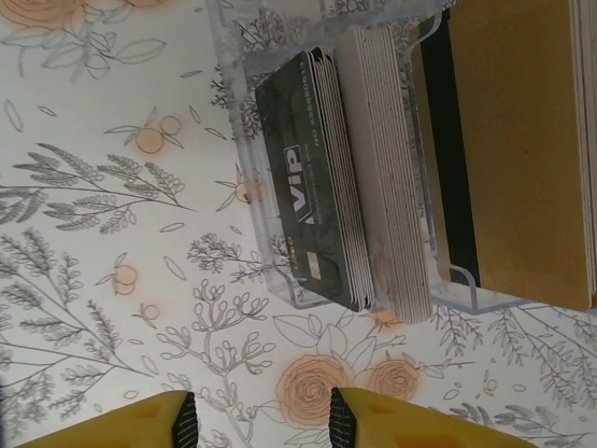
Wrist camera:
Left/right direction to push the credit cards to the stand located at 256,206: left.
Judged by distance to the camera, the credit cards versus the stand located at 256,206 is closer.
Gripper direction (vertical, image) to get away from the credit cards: down.
